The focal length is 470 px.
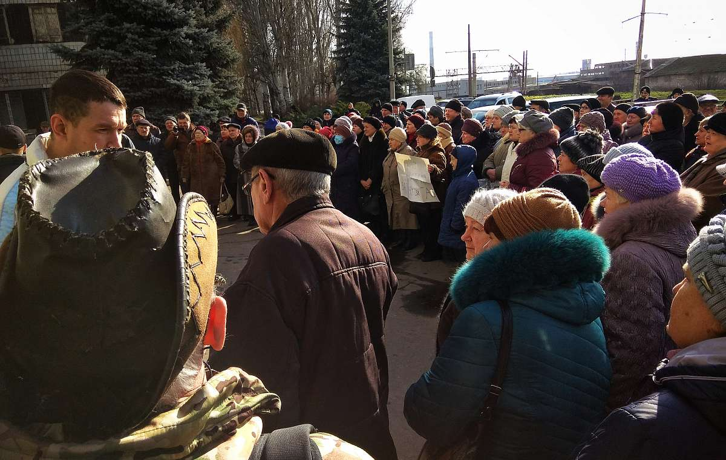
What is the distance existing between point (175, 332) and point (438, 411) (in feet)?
3.84

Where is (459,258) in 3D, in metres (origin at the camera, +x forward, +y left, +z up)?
(6.96, -1.42, -0.42)

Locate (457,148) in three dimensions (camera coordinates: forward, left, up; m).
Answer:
(5.95, -1.18, 1.02)

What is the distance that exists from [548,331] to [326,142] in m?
1.22

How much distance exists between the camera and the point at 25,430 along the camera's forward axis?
0.78m

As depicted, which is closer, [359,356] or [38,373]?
[38,373]

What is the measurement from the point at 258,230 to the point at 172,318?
8.51 meters

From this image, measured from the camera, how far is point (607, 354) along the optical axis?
1.82m

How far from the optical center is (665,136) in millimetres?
5688

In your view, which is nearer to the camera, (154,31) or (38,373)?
(38,373)

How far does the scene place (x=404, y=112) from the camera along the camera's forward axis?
1456 cm

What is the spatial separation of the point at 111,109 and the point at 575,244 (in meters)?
2.24

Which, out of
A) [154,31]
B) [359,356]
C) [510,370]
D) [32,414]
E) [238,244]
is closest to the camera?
[32,414]

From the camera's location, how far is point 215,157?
354 inches

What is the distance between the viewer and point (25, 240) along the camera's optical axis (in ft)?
2.48

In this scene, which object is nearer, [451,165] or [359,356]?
[359,356]

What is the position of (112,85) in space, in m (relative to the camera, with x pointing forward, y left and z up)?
(2.40, 1.27, 0.73)

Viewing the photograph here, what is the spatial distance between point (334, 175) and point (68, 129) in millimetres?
5506

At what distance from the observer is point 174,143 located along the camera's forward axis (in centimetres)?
972

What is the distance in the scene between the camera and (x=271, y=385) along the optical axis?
1776 millimetres

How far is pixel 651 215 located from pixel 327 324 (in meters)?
1.74

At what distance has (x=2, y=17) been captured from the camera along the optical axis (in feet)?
61.8

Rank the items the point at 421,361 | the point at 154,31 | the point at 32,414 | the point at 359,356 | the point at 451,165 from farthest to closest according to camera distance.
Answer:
the point at 154,31
the point at 451,165
the point at 421,361
the point at 359,356
the point at 32,414
